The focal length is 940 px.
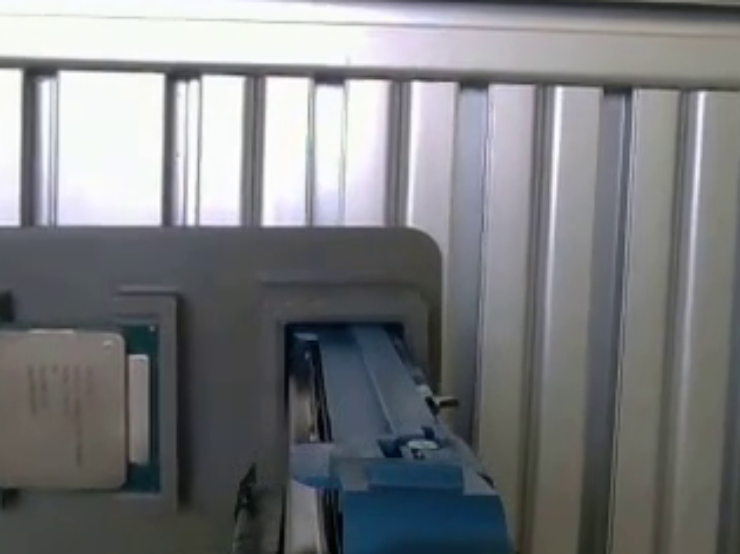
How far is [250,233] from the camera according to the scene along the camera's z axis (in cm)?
24.6

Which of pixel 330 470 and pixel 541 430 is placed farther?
pixel 541 430

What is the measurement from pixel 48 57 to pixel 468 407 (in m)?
0.151

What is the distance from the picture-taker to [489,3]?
0.257 meters

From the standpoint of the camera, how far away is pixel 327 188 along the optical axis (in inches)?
10.10

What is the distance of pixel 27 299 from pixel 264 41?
94 millimetres

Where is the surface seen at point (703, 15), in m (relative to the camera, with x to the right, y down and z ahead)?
(0.093, -0.073, 0.266)

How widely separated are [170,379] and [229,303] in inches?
0.99

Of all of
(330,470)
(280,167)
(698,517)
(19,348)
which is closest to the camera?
(330,470)

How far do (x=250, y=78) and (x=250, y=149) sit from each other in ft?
0.063

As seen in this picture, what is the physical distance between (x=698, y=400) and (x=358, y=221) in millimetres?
110

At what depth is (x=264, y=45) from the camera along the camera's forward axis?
25.0cm

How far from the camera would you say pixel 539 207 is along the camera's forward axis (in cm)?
26.4

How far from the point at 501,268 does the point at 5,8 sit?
154mm

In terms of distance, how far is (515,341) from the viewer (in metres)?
0.266

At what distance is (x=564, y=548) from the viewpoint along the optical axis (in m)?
0.272

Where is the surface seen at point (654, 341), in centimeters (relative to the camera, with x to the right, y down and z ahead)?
(7.9, 1.8, 27.1)

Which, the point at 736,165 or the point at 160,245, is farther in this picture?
the point at 736,165

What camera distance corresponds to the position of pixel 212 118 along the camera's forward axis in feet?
0.826

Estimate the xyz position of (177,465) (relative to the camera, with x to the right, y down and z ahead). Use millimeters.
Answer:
(-51, 49, 241)

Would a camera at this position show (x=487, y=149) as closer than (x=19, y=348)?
No

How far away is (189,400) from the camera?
0.247 m

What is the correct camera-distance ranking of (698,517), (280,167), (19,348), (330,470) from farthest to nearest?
1. (698,517)
2. (280,167)
3. (19,348)
4. (330,470)
